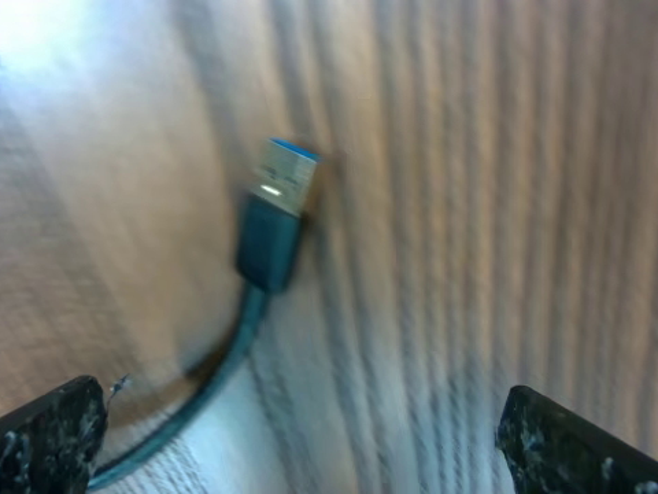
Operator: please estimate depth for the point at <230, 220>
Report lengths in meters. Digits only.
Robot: 0.103
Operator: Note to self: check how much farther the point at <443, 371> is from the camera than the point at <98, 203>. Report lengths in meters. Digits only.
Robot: 0.023
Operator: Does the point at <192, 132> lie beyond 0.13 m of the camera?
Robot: no
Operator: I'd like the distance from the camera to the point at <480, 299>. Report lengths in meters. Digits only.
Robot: 0.114
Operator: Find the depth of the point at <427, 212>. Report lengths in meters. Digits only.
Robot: 0.105
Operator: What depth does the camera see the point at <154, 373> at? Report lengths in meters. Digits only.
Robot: 0.118
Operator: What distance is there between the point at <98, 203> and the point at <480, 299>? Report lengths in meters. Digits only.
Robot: 0.095
